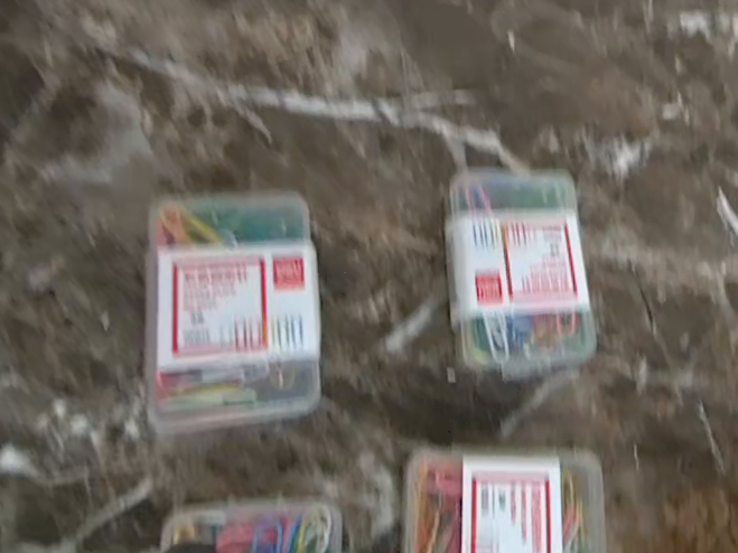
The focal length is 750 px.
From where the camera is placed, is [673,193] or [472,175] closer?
[472,175]

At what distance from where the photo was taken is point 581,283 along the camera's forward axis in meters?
0.284

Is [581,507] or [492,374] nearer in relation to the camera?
[581,507]

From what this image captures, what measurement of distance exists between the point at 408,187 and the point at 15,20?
156 millimetres

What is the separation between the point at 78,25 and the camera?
11.70 inches

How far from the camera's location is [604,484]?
0.963 ft

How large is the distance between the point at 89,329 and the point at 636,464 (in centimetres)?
20.6

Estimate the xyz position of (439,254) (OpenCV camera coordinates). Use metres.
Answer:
(0.030, -0.009, 0.302)

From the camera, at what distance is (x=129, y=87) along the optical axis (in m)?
0.295

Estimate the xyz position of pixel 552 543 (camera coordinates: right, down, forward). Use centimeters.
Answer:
(6.3, 8.2, 26.0)

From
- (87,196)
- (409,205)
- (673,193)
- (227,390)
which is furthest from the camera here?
(673,193)

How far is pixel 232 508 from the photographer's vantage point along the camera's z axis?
25.0 centimetres

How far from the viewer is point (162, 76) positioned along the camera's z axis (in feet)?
0.979

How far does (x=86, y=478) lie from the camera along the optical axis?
265mm

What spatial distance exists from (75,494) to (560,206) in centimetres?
18.7

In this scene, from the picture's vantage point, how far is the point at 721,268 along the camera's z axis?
32.5cm

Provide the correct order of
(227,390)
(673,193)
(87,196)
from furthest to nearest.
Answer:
(673,193) → (87,196) → (227,390)

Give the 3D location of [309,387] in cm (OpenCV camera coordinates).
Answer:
(-1.7, 3.3, 26.3)

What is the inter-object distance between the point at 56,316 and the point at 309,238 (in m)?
0.085

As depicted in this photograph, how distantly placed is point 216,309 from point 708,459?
0.202 metres

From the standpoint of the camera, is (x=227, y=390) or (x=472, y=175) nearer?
(x=227, y=390)

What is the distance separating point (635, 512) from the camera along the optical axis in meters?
0.293

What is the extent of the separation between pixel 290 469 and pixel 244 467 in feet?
0.049
